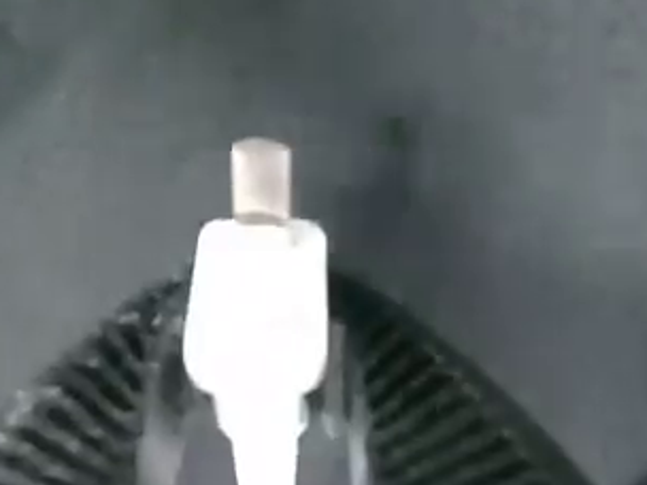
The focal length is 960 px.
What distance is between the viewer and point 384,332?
12.0 cm

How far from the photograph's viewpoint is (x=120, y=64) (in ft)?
0.414

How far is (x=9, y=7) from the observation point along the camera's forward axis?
0.405 feet

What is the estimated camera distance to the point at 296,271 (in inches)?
4.48

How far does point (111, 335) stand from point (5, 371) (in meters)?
0.055

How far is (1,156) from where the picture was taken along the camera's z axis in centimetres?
13.8

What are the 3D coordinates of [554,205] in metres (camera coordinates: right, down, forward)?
(0.031, -0.005, 0.130)

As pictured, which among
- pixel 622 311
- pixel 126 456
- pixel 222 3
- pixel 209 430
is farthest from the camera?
pixel 209 430

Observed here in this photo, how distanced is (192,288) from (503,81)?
0.153 ft

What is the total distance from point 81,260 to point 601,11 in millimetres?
83

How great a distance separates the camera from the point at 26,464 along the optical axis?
0.316 ft

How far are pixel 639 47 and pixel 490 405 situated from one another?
46mm

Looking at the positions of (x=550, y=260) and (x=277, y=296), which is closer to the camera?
(x=277, y=296)

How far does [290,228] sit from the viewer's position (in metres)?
0.113

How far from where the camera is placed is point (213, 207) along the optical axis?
13.8 centimetres

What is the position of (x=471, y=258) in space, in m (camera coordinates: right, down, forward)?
(0.021, 0.002, 0.137)

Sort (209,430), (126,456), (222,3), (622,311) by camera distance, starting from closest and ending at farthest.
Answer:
(126,456)
(222,3)
(622,311)
(209,430)

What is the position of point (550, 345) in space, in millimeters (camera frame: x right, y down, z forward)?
(34, 15, 145)

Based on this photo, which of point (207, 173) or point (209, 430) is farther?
point (209, 430)

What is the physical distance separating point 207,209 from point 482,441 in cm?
5.6

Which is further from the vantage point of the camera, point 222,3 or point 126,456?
point 222,3

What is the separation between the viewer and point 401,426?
0.104 meters

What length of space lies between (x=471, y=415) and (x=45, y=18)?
73mm
